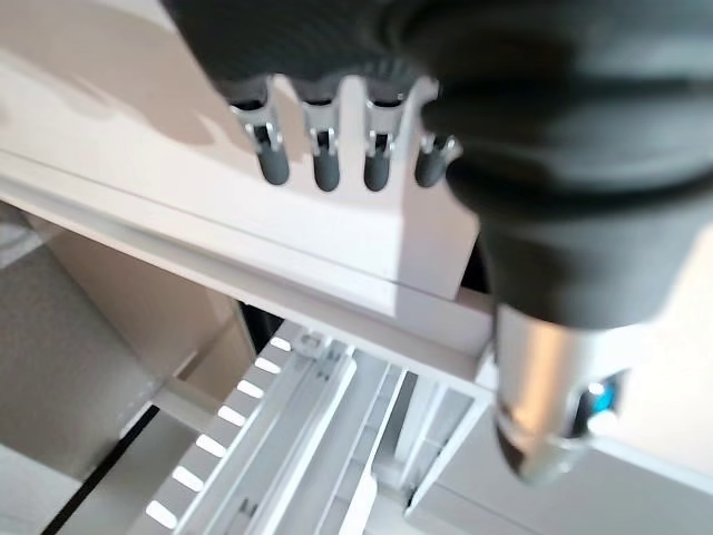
Input: Compare the depth of the surface at x=601, y=420 and the surface at x=154, y=512. Which is farther?
Output: The surface at x=154, y=512 is the farther one.
Input: Compare the depth of the surface at x=608, y=97 and the surface at x=76, y=71. Which is farther?
Output: The surface at x=76, y=71 is the farther one.
Input: Compare the depth of the surface at x=231, y=28 and the surface at x=451, y=201. Which is farther?
Output: The surface at x=451, y=201 is the farther one.
Input: How far does the surface at x=88, y=176 lie from the point of view of this shot?
Output: 35 centimeters from the camera.
